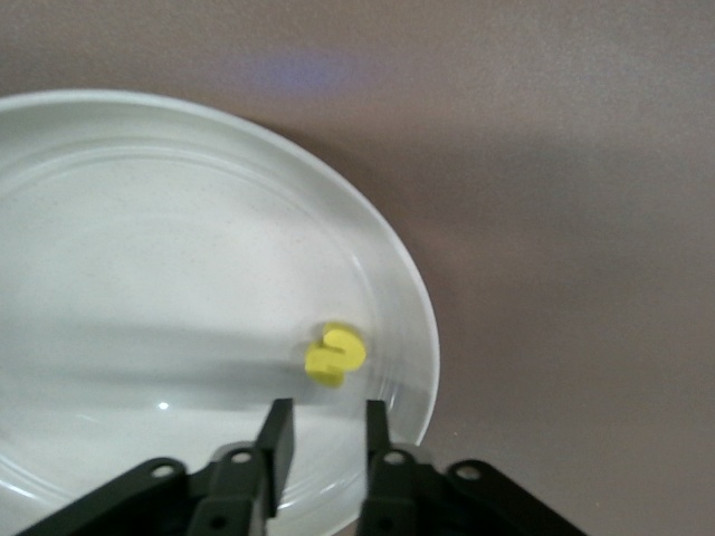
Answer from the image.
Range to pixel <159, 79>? Approx. 134 millimetres.
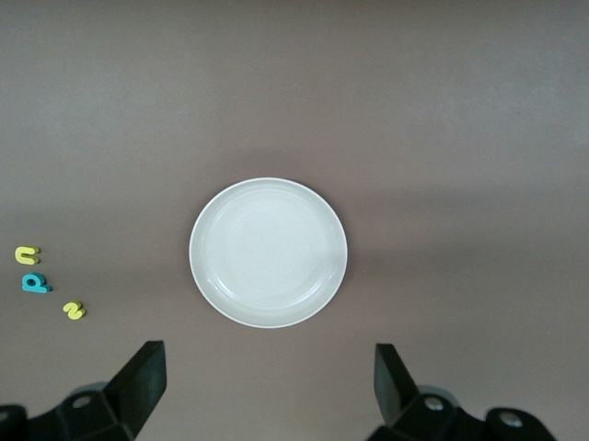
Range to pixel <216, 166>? Approx. 448 millimetres.
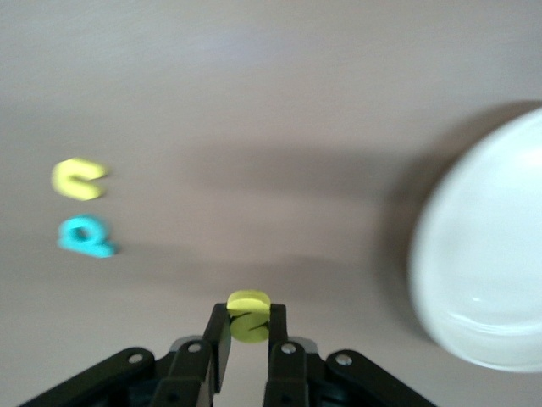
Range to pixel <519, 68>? Approx. 203 millimetres.
